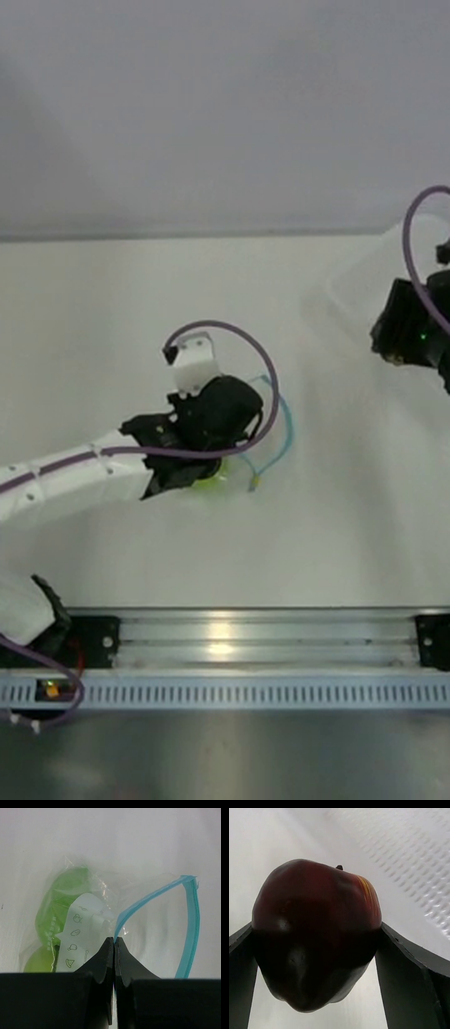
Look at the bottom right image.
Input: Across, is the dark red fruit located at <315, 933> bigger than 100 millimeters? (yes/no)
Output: no
